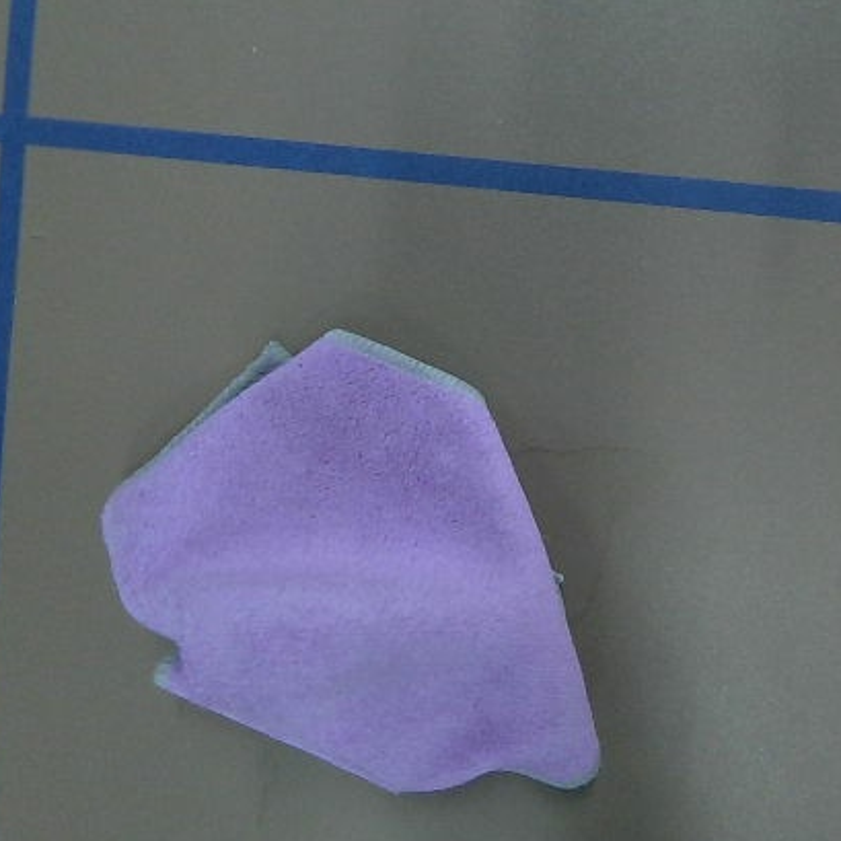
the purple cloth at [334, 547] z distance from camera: 31.4 cm.
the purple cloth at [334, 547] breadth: 14.3 cm.
